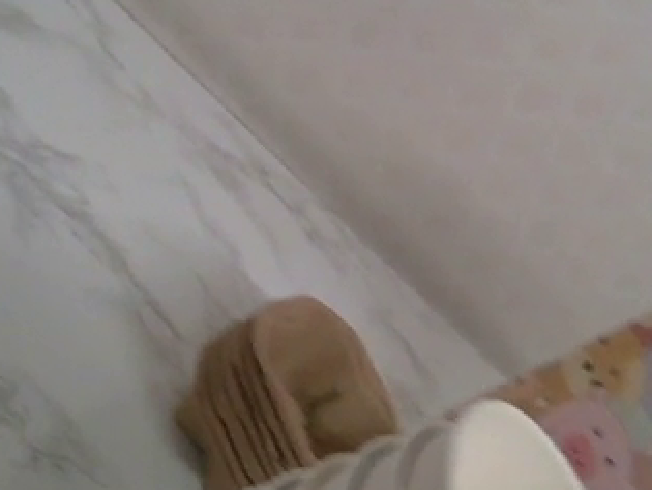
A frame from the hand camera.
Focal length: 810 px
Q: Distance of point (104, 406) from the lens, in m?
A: 0.424 meters
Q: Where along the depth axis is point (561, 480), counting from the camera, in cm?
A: 24.2 centimeters
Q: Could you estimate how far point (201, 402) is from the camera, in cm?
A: 41.7 centimeters
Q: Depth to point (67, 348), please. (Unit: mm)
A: 422 millimeters
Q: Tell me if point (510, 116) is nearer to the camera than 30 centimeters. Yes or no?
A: no
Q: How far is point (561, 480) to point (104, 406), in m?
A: 0.259 meters
